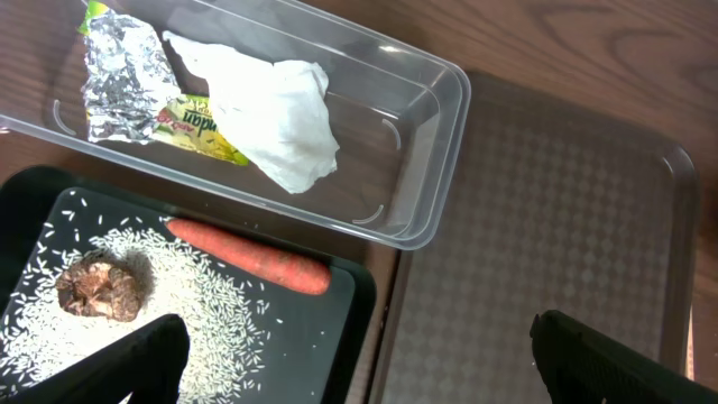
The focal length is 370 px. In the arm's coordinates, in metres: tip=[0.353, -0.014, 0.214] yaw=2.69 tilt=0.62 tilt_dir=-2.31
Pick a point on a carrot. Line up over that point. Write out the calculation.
Carrot: at (252, 257)
Where the gripper would land: (310, 277)
Error right in the picture ≈ -0.044 m
Error up in the picture ≈ 0.015 m
Picture right, in the arm's axes = (cos(yaw), sin(yaw)) = (cos(2.69), sin(2.69)) = (-0.900, 0.436)
Picture up, in the arm's axes = (-sin(yaw), cos(yaw)) = (-0.436, -0.900)
Move = error right × picture right + error up × picture up = -0.044 × (-0.900, 0.436) + 0.015 × (-0.436, -0.900) = (0.033, -0.033) m
Goal = tip + move = (0.353, -0.014) + (0.033, -0.033) = (0.386, -0.047) m
Length of the move = √(0.033² + (-0.033)²) = 0.047 m
Already lined up (within 0.02 m)? 0.047 ≥ 0.02, so no
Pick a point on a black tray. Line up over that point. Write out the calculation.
Black tray: at (336, 336)
Where the gripper would land: (310, 277)
Error right in the picture ≈ 0.025 m
Error up in the picture ≈ -0.051 m
Picture right, in the arm's axes = (cos(yaw), sin(yaw)) = (cos(2.69), sin(2.69)) = (-0.900, 0.436)
Picture up, in the arm's axes = (-sin(yaw), cos(yaw)) = (-0.436, -0.900)
Move = error right × picture right + error up × picture up = 0.025 × (-0.900, 0.436) + (-0.051) × (-0.436, -0.900) = (0.000, 0.057) m
Goal = tip + move = (0.353, -0.014) + (0.000, 0.057) = (0.353, 0.043) m
Length of the move = √(0.000² + 0.057²) = 0.057 m
Already lined up (within 0.02 m)? 0.057 ≥ 0.02, so no
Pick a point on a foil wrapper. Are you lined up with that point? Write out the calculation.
Foil wrapper: at (123, 73)
Where the gripper would land: (310, 277)
Error right in the picture ≈ -0.148 m
Error up in the picture ≈ 0.156 m
Picture right, in the arm's axes = (cos(yaw), sin(yaw)) = (cos(2.69), sin(2.69)) = (-0.900, 0.436)
Picture up, in the arm's axes = (-sin(yaw), cos(yaw)) = (-0.436, -0.900)
Move = error right × picture right + error up × picture up = -0.148 × (-0.900, 0.436) + 0.156 × (-0.436, -0.900) = (0.065, -0.205) m
Goal = tip + move = (0.353, -0.014) + (0.065, -0.205) = (0.418, -0.219) m
Length of the move = √(0.065² + (-0.205)²) = 0.215 m
Lined up (within 0.02 m)? 0.215 ≥ 0.02, so no
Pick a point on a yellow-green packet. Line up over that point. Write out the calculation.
Yellow-green packet: at (202, 121)
Where the gripper would land: (310, 277)
Error right in the picture ≈ -0.091 m
Error up in the picture ≈ 0.125 m
Picture right, in the arm's axes = (cos(yaw), sin(yaw)) = (cos(2.69), sin(2.69)) = (-0.900, 0.436)
Picture up, in the arm's axes = (-sin(yaw), cos(yaw)) = (-0.436, -0.900)
Move = error right × picture right + error up × picture up = -0.091 × (-0.900, 0.436) + 0.125 × (-0.436, -0.900) = (0.027, -0.152) m
Goal = tip + move = (0.353, -0.014) + (0.027, -0.152) = (0.380, -0.166) m
Length of the move = √(0.027² + (-0.152)²) = 0.154 m
Already lined up (within 0.02 m)? 0.154 ≥ 0.02, so no
